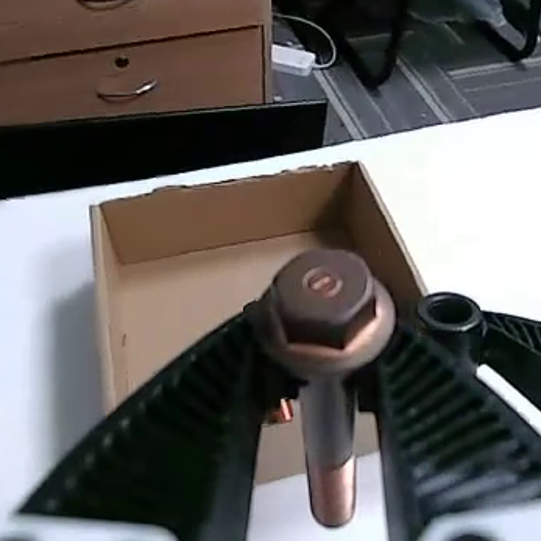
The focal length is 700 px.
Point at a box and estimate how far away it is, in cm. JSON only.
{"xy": [184, 254], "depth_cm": 42.1}
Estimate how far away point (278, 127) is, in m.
1.171
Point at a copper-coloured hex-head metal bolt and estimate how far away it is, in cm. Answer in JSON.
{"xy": [326, 320], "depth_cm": 10.9}
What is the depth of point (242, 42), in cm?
125.8
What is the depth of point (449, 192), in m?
0.482
